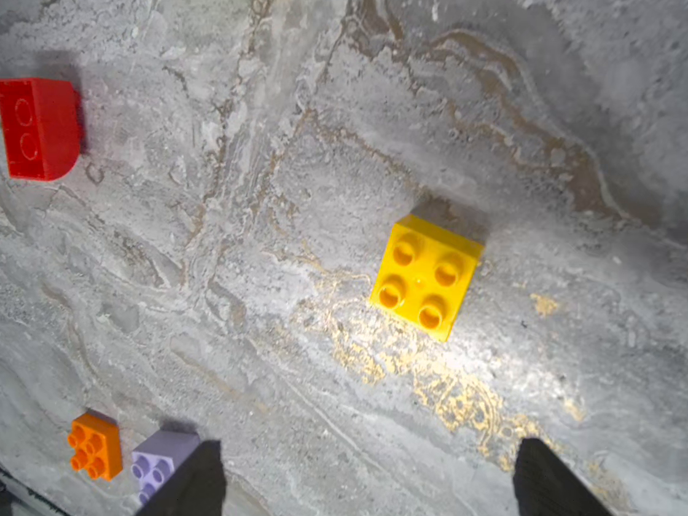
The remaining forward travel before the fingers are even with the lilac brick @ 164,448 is 3.5 in.
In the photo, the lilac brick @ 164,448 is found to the left of the gripper.
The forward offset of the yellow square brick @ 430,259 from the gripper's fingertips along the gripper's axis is 2.5 in.
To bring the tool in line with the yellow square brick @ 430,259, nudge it right.
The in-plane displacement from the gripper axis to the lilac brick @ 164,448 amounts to 4.6 in to the left and 4.5 in down.
